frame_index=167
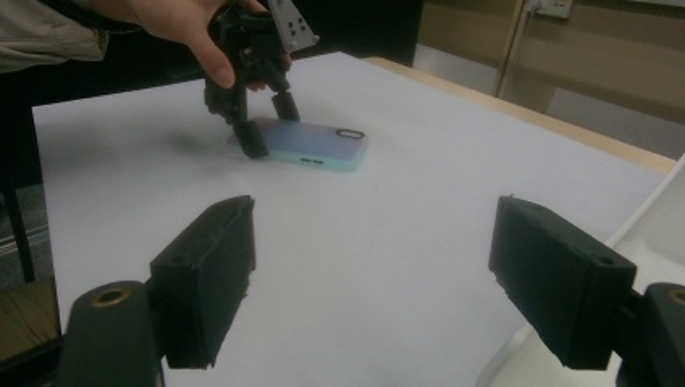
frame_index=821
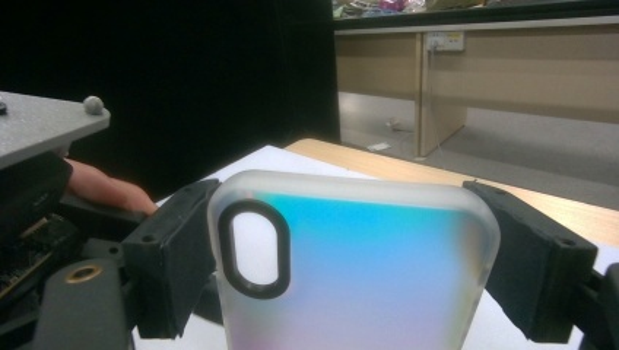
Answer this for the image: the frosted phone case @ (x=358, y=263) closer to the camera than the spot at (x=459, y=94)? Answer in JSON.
{"value": true}
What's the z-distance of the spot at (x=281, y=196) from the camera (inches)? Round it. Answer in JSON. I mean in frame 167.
{"value_in": 13}
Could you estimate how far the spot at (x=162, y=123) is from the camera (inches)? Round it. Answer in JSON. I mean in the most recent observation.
{"value_in": 42}
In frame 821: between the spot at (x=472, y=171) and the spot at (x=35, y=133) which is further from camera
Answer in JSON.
{"value": "spot at (x=472, y=171)"}
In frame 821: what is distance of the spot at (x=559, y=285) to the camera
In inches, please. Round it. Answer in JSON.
{"value_in": 3}
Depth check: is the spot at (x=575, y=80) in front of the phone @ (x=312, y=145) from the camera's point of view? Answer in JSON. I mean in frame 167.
{"value": false}
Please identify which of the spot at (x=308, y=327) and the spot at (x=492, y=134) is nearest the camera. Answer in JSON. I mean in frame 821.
{"value": "spot at (x=308, y=327)"}
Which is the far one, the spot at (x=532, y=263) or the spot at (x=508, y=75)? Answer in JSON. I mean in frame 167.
{"value": "spot at (x=508, y=75)"}
